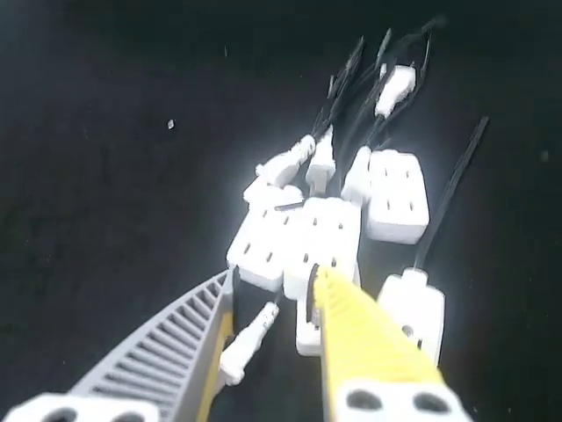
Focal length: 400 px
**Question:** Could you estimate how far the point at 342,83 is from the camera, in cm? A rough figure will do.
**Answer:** 30cm

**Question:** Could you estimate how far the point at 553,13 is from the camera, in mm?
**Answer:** 341mm

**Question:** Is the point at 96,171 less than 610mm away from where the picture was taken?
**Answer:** yes

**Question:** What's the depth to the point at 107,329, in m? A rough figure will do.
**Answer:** 0.21m

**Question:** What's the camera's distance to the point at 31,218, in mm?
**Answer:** 244mm

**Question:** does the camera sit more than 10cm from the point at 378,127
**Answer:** yes

